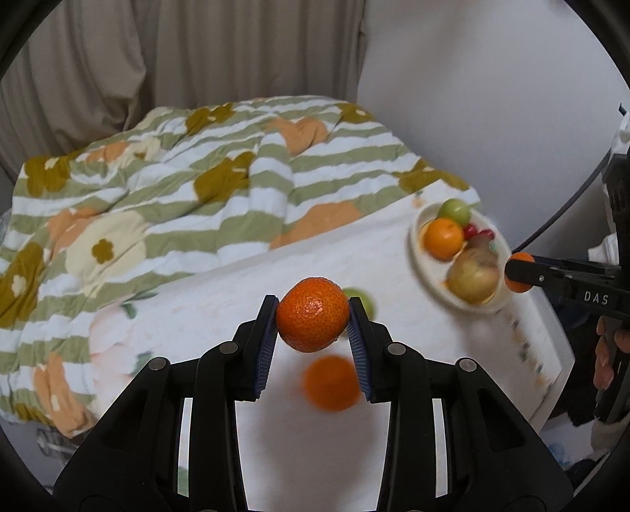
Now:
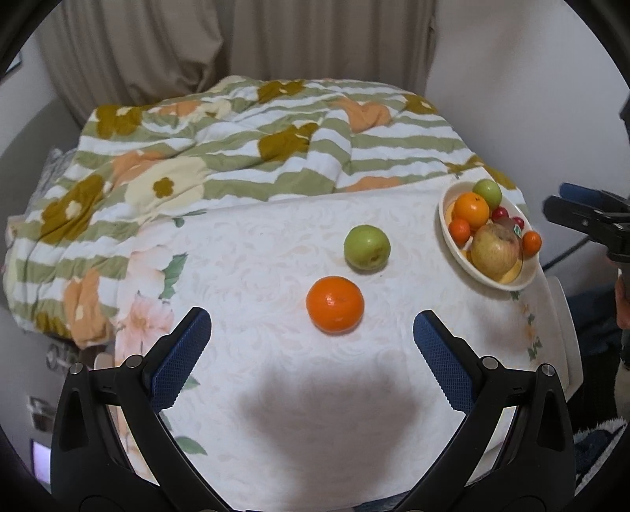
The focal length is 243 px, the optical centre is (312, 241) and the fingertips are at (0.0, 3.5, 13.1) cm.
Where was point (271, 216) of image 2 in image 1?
[231, 290]
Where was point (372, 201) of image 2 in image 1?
[341, 248]
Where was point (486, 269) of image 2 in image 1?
[470, 298]
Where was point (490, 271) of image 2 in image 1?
[474, 299]
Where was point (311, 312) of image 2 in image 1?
[309, 398]
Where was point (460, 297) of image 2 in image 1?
[449, 332]
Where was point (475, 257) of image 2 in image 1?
[458, 288]
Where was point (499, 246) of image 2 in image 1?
[483, 274]
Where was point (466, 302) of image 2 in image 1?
[455, 335]
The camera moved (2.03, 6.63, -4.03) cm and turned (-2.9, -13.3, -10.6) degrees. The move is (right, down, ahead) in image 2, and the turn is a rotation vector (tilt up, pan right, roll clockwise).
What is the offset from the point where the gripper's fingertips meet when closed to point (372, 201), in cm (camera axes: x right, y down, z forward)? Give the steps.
Match in image 1: (341, 248)
Lens distortion: small
Corrected for the turn = (341, 248) rotated by (2.9, 13.3, 10.6) degrees = (400, 247)
Parallax in y = 247 − 201 = 46 px
Pixels from centre = 247 − 241 = 6 px
Depth = (focal length × move down − pixels from centre × move ahead) / parallax = (243 × 6.63 − 6 × (-4.03)) / 46 = (1611.09 − (-24.18)) / 46 = 1635.27 / 46 = 35.5 cm
Right of the camera ≈ 9.0 cm
Down from the camera ≈ -6.0 cm
Offset = (right, down, depth) − fingertips = (9.0, -6.0, 35.5) − (0.0, 3.5, 13.1) = (9.0, -9.5, 22.4) cm
Would the fingertips close on that exact spot? no
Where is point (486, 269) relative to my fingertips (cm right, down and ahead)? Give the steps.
Match in image 1: (470, 298)
Lens distortion: too large to triangulate
Depth ≈ 24.5 cm
Right of the camera ≈ 21.7 cm
Down from the camera ≈ 3.6 cm
Offset = (right, down, depth) − fingertips = (21.7, 3.6, 24.5) − (0.0, 3.5, 13.1) = (21.7, 0.1, 11.4) cm
Would the fingertips close on that exact spot? no
